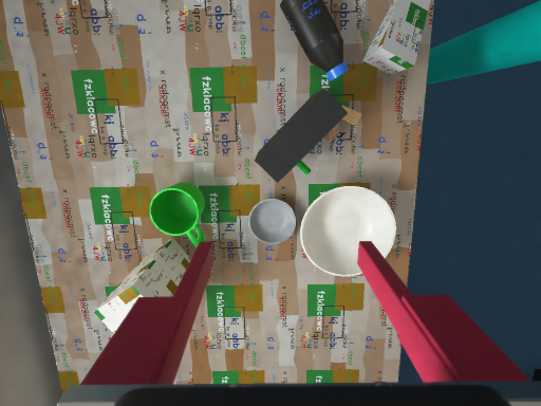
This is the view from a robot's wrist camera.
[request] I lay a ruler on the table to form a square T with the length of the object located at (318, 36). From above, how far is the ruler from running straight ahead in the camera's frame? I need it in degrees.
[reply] 58 deg
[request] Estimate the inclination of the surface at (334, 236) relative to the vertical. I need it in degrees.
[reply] 88 deg
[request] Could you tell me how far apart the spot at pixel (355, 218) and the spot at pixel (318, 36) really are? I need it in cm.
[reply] 28.4 cm
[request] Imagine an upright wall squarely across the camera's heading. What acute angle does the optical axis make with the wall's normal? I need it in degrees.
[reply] 75 deg
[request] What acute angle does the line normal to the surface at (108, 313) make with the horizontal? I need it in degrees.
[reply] 90 deg
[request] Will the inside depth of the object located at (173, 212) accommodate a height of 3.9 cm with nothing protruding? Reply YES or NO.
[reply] YES
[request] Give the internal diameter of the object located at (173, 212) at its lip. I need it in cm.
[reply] 6.9 cm
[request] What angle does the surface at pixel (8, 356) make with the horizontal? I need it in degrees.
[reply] 90 deg
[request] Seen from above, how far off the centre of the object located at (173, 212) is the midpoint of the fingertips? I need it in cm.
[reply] 16.9 cm
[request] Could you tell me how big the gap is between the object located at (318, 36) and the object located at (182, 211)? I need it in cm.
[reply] 25.8 cm
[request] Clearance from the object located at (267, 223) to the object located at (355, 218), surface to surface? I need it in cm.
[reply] 1.6 cm
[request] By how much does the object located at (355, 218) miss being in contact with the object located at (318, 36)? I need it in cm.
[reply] 15.4 cm
